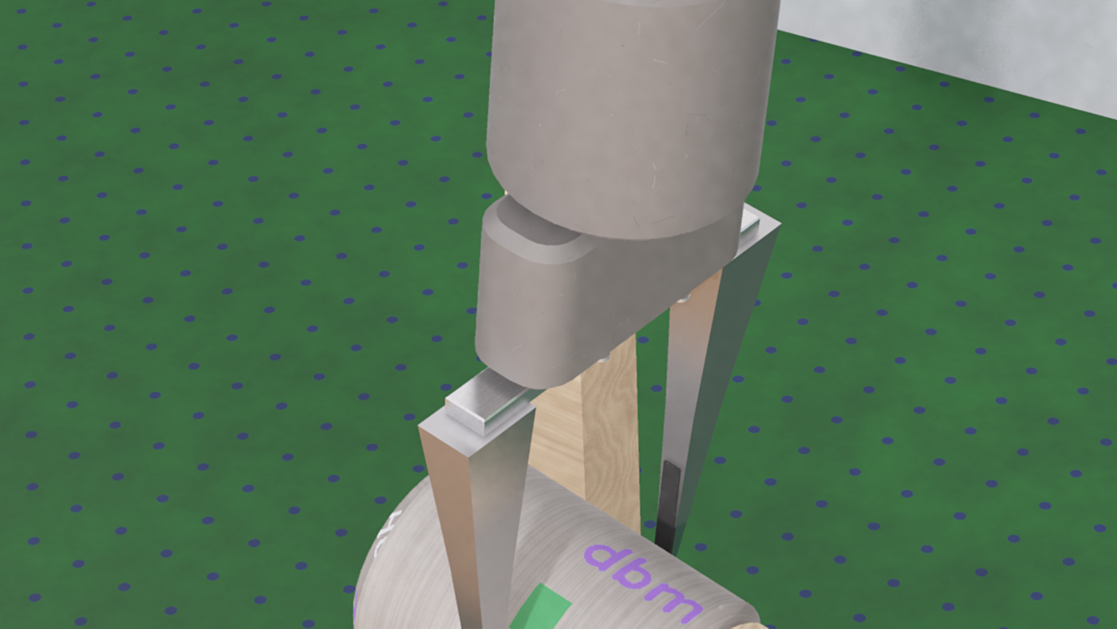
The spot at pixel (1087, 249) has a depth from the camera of 2.917 metres.
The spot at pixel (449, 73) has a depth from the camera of 3.192 metres.
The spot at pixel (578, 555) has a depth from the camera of 0.949 metres.
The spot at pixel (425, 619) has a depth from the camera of 0.955 metres.
